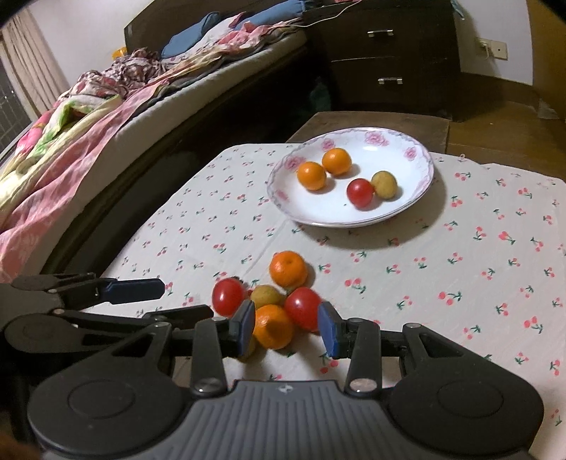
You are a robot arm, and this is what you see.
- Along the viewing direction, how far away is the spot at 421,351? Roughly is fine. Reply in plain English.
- About 0.07 meters.
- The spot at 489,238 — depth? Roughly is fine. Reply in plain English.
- About 0.19 meters.
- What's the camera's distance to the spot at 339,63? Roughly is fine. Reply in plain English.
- 0.83 meters.
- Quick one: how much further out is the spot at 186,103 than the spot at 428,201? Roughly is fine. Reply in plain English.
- 0.21 meters more distance.
